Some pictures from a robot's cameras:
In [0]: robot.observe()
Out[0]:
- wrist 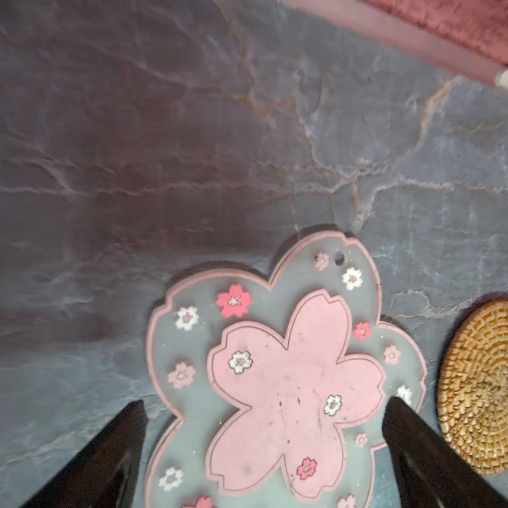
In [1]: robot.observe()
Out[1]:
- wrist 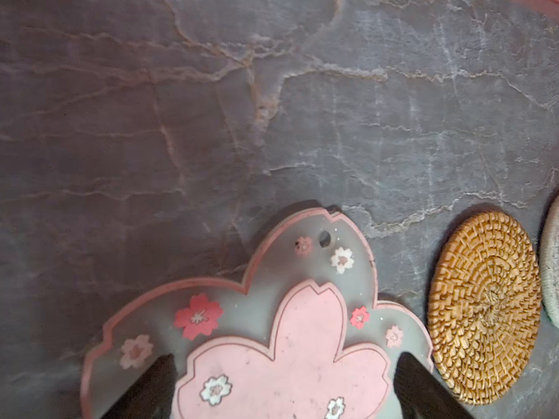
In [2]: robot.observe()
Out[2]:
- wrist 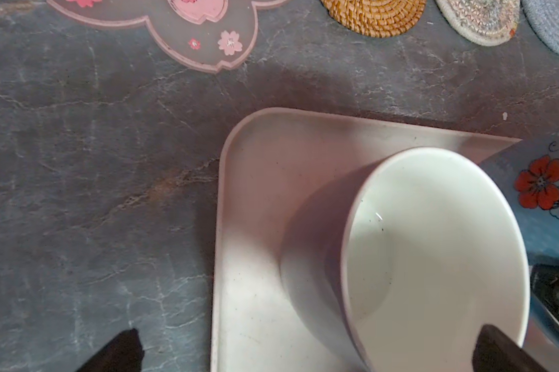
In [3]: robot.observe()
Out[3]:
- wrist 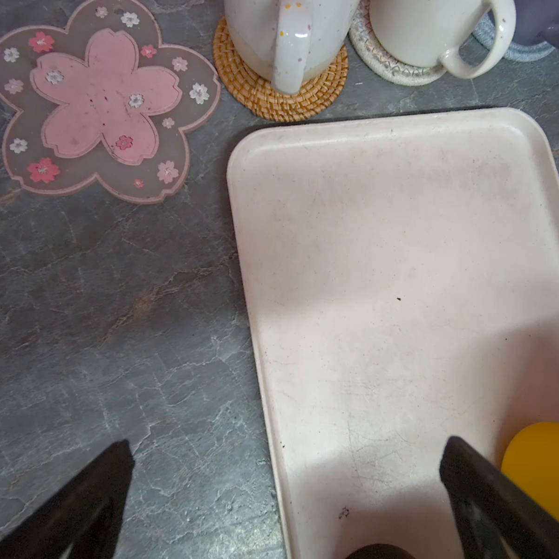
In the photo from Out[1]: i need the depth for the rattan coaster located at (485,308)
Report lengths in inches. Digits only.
6.7
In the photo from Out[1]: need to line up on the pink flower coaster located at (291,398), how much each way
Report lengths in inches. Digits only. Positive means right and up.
(0.1, -1.3)
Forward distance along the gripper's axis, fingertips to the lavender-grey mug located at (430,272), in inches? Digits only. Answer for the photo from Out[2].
2.9
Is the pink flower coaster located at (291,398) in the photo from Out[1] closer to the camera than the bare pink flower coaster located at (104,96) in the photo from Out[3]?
yes
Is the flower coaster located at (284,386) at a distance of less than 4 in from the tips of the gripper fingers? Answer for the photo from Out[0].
yes
